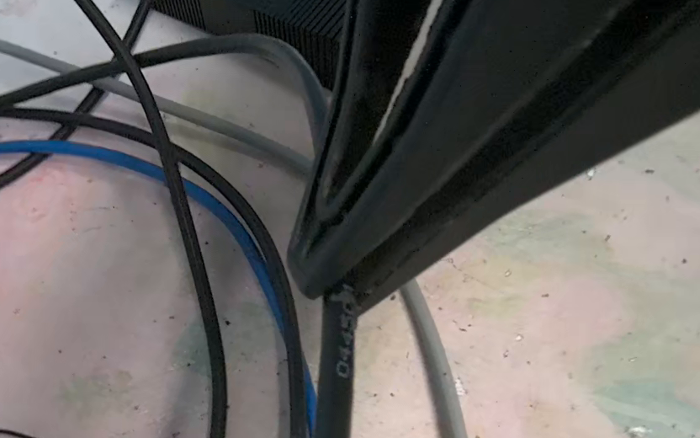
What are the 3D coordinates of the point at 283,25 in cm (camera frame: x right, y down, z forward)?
(-3.5, -8.4, 30.2)

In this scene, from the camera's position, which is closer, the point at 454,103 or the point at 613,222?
the point at 454,103

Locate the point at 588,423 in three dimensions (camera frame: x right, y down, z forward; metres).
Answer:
(0.087, 0.072, 0.211)

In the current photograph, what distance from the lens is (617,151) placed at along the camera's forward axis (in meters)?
0.09

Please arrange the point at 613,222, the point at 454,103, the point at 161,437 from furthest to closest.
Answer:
the point at 613,222 > the point at 161,437 > the point at 454,103

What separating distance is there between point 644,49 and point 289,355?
164 mm

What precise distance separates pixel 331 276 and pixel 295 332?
0.13m

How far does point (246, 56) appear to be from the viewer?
33.0cm

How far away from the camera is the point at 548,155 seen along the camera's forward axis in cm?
9.3

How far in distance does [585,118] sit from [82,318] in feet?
0.72

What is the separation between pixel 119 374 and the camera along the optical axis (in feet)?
0.73

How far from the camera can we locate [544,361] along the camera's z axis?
0.23m

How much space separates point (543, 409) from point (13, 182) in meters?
0.27

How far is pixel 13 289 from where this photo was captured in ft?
0.82

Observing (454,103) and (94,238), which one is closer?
(454,103)

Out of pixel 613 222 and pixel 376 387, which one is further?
pixel 613 222

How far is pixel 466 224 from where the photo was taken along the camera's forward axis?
99mm

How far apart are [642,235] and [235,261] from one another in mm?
173

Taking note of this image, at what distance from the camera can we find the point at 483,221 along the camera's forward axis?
0.10 m

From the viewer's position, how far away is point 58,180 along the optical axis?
0.936 ft

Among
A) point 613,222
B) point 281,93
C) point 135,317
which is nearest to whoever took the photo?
point 135,317

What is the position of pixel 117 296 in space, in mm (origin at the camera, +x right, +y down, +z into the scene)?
(-106, 33, 245)

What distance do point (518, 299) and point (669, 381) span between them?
0.197 feet
